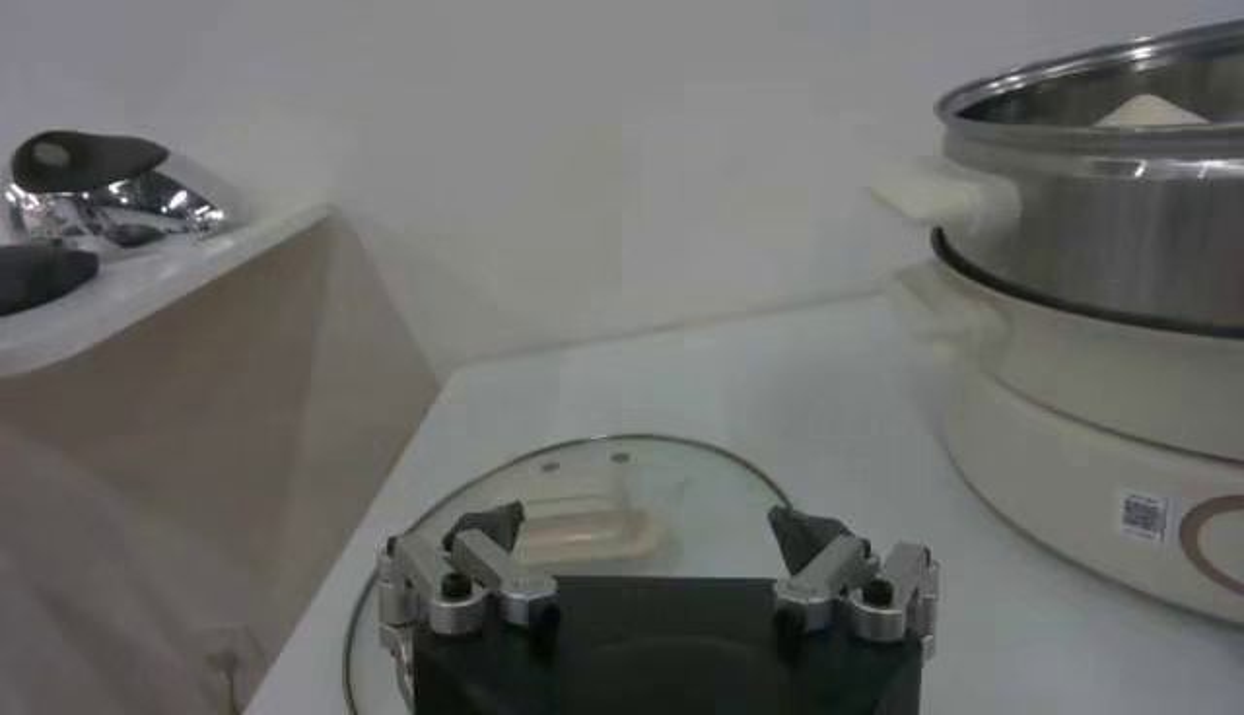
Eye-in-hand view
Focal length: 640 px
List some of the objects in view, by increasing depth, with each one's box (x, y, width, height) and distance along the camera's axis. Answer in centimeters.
black plastic object: [414, 577, 509, 138]; 11.2 cm
stainless steel steamer pot: [879, 21, 365, 317]; 25.8 cm
white electric cooker: [892, 262, 352, 360]; 27.4 cm
glass pot lid: [342, 435, 447, 280]; 38.0 cm
white shelf: [0, 204, 330, 173]; 43.4 cm
black plastic object: [0, 245, 99, 70]; 44.5 cm
black plastic object: [10, 130, 159, 62]; 55.7 cm

